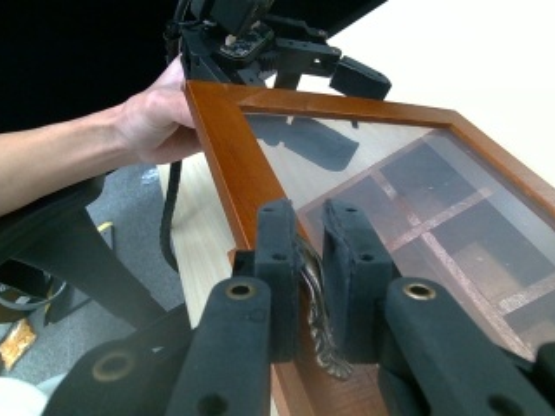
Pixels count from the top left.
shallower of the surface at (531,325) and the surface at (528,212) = surface at (531,325)
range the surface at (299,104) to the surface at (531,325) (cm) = 16.2
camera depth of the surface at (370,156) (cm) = 22.0
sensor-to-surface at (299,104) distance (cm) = 22.9
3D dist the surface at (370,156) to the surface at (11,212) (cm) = 38.4
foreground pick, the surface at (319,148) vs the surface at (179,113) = surface at (319,148)
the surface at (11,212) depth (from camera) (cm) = 39.7
